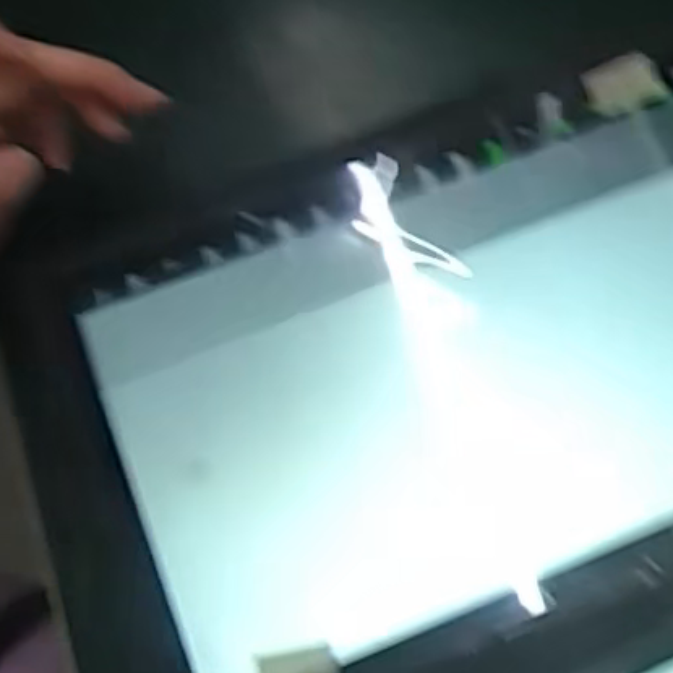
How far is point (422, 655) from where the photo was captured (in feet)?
0.960

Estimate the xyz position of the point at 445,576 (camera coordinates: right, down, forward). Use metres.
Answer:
(0.034, 0.075, 0.298)

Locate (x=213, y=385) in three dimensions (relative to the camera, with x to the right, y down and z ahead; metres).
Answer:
(-0.039, 0.017, 0.339)

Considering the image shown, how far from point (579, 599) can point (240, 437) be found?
123 mm

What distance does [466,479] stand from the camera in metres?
0.311

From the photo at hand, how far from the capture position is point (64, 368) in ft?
1.190

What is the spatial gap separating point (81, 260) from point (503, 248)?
148mm

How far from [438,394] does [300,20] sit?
705 mm

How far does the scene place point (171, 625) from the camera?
0.316 metres

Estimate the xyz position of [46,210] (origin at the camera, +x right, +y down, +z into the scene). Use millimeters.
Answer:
(-100, -44, 377)

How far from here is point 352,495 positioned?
31.6 cm

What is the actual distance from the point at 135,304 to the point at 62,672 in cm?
22.5

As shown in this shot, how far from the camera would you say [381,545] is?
0.307 meters

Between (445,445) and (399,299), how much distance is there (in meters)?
0.054

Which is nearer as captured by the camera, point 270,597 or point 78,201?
point 270,597

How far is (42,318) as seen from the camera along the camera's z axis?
36.7cm

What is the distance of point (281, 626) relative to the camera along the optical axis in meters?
0.303

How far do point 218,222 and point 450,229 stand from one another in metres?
0.081

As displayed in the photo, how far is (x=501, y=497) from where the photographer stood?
0.306 metres
